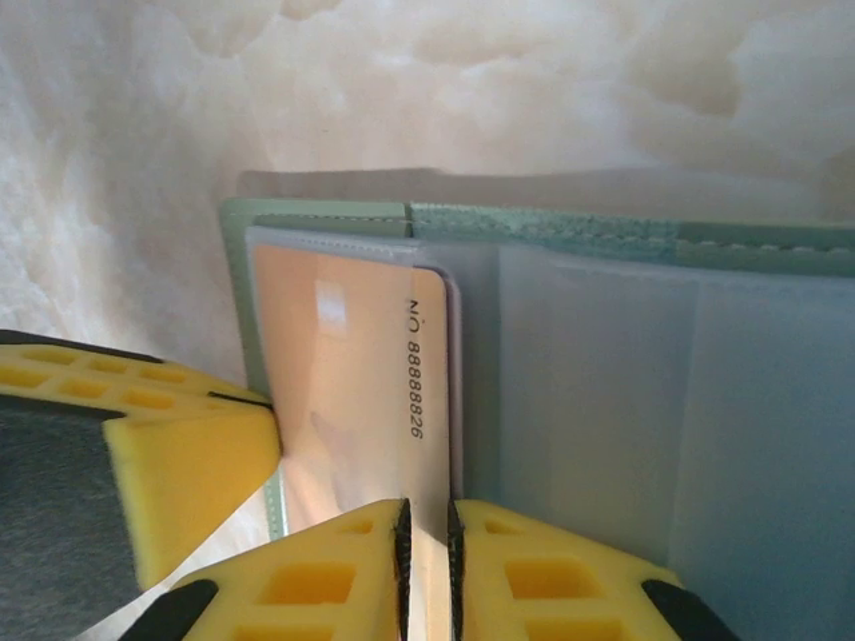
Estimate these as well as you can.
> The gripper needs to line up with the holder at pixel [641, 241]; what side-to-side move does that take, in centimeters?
right 2.7 cm
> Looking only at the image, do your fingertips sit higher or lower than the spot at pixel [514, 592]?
higher
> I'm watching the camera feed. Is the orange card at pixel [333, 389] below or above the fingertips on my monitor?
above
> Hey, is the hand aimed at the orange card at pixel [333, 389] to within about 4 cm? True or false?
true
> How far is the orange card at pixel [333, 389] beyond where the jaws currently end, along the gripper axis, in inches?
0.8 in
